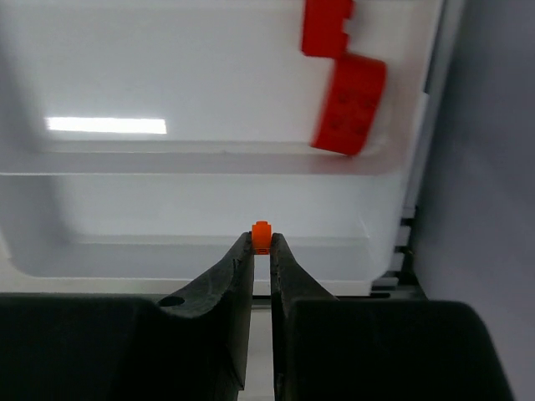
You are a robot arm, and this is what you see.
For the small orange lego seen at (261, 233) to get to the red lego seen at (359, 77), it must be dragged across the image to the right.
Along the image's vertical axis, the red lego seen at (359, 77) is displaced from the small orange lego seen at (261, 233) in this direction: up.
